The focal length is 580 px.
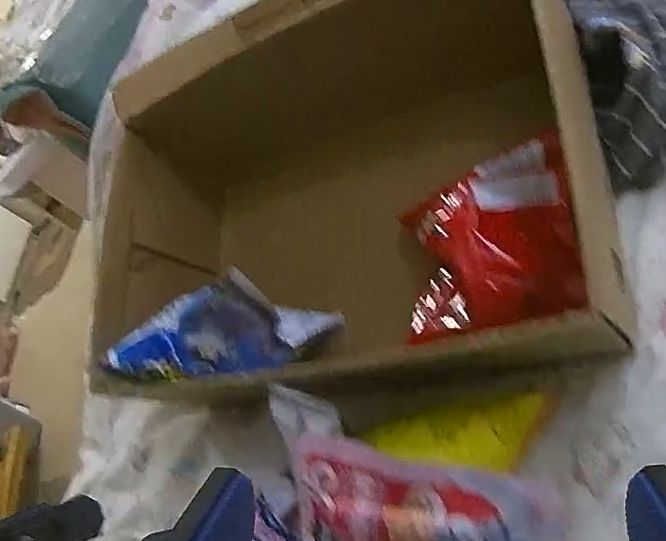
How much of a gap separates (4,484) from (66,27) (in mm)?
1237

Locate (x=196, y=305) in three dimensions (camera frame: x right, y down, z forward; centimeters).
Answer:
(-6.9, 1.6, 28.5)

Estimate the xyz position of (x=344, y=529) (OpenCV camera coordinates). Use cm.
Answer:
(0.2, 10.1, 21.0)

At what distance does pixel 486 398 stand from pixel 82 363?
1681mm

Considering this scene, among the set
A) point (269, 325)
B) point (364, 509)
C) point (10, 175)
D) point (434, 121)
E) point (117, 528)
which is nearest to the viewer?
point (364, 509)

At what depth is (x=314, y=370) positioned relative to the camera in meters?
0.219

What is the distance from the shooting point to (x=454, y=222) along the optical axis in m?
0.261

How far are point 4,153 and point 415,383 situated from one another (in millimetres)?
2927

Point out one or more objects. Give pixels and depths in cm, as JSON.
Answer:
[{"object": "red-and-white packet", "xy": [426, 524], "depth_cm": 18.5}, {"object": "blue-and-white snack bag", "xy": [219, 336], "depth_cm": 29.1}, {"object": "dark striped cloth", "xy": [639, 57], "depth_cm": 23.5}, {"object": "red snack bag", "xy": [501, 252], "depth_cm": 24.7}]

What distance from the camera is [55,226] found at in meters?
2.536

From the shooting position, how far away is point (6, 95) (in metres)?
0.562

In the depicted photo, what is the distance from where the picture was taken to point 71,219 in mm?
1153

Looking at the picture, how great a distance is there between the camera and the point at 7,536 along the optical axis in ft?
0.561

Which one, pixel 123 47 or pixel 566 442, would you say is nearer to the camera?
pixel 566 442

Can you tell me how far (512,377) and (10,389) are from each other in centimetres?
229.2

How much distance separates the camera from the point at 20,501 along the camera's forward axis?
134.9cm

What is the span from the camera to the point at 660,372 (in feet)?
0.683
